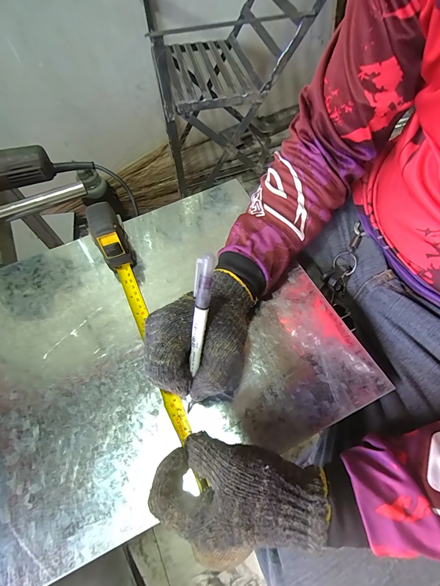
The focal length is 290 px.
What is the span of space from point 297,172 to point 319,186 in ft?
0.097

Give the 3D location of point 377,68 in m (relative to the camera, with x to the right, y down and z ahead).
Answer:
(0.131, -0.187, 0.240)

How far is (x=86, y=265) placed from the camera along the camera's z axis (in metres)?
0.396

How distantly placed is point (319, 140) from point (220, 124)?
1.181m

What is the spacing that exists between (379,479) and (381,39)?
338 millimetres

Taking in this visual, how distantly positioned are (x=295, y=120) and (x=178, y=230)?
202 mm

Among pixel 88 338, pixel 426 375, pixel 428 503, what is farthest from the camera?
pixel 88 338

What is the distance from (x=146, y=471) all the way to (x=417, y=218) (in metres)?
0.358

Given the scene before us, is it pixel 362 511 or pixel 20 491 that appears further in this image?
pixel 20 491

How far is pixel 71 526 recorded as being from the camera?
0.247 meters

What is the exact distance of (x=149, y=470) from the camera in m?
0.267

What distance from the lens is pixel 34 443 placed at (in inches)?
11.19

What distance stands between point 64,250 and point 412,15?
43.2cm

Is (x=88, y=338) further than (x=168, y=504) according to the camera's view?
Yes

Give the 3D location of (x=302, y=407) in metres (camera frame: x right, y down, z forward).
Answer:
(0.082, 0.115, 0.289)

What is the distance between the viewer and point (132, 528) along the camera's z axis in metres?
0.245

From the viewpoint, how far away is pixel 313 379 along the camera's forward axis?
0.994 ft

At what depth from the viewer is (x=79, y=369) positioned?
322mm

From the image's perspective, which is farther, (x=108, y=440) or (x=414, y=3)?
(x=108, y=440)

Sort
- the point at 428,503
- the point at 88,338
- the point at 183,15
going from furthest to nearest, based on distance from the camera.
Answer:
1. the point at 183,15
2. the point at 88,338
3. the point at 428,503

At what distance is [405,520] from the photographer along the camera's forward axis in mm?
198

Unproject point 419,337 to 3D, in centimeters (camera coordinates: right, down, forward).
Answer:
(21.9, 4.9, 31.6)

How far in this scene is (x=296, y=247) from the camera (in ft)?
1.099
